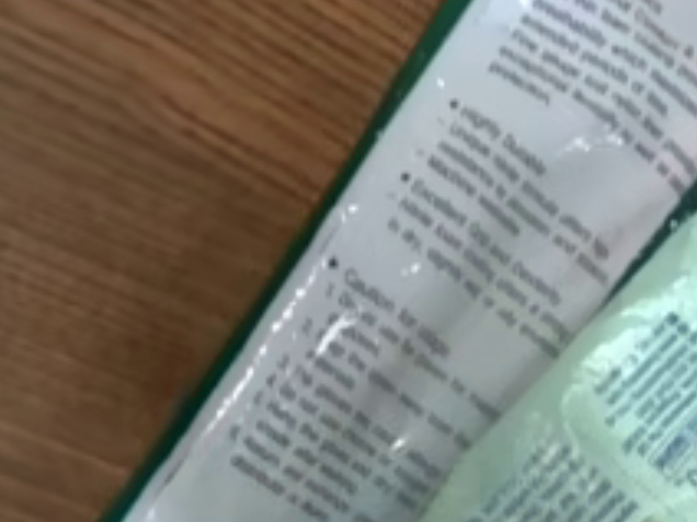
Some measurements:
In this picture, how far from the camera is the surface at (652, 395)?
Options: 55 mm | 96 mm | 166 mm
166 mm
Give the depth of the surface at (682, 389) relative to the camera.
Options: 43 mm | 167 mm | 85 mm
167 mm
Any idea how far the surface at (652, 395) is from the surface at (396, 211)?
Options: 26 mm | 50 mm
50 mm
what's the real distance the surface at (580, 398) to the surface at (396, 146)
Options: 17 mm | 89 mm | 30 mm | 52 mm
52 mm
camera to the surface at (396, 211) distance pls
Options: 60 mm | 105 mm | 34 mm | 182 mm
182 mm
What distance separates the surface at (580, 398) from the camera?
Options: 86 mm | 45 mm | 164 mm
164 mm
